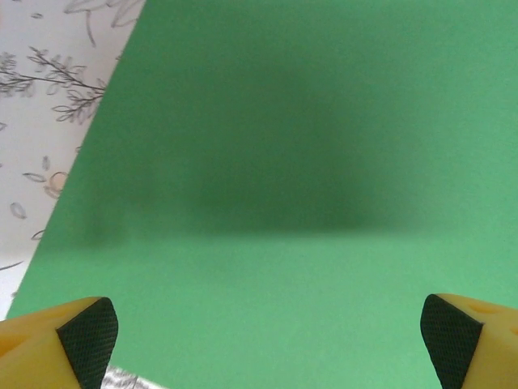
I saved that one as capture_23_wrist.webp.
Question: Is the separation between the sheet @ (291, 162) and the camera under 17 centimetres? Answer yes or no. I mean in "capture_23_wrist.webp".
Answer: Yes.

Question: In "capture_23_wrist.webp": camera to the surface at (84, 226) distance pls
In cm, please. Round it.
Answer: About 12 centimetres.

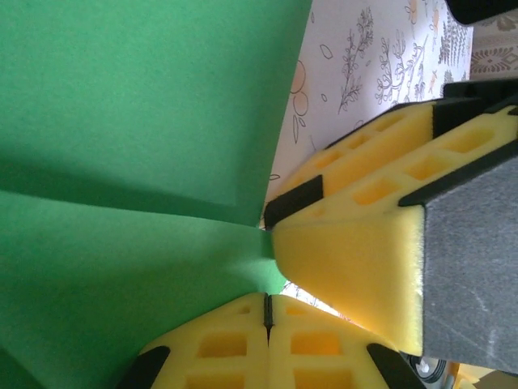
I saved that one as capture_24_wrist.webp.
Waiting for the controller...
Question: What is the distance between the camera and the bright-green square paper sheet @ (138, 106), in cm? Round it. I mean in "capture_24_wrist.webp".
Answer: About 6 centimetres.

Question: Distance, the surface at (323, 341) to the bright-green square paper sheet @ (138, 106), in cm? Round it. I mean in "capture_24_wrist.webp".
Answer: About 6 centimetres.

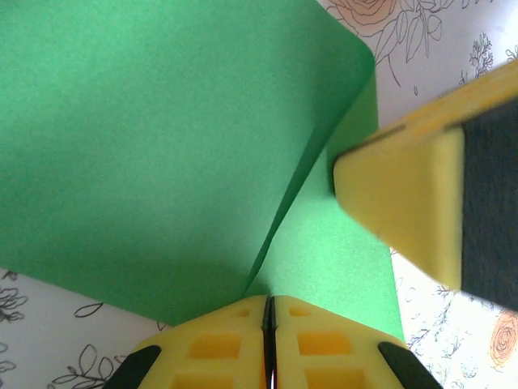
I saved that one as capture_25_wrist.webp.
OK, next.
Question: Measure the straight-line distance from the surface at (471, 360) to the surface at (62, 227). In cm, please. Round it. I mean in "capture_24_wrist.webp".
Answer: About 9 centimetres.

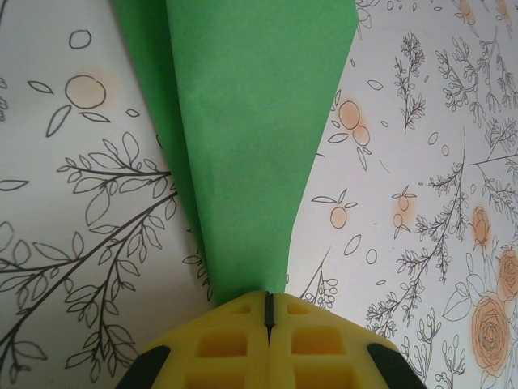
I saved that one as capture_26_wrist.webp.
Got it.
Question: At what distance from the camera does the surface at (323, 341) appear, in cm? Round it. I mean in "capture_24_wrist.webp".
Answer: About 7 centimetres.

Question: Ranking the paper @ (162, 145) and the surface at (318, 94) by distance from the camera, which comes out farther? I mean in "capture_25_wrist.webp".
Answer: The surface at (318, 94).

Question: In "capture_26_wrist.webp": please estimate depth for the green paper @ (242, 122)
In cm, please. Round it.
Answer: About 9 centimetres.

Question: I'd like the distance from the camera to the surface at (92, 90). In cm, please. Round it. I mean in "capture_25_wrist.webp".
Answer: About 7 centimetres.

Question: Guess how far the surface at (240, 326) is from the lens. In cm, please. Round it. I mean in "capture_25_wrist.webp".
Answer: About 7 centimetres.

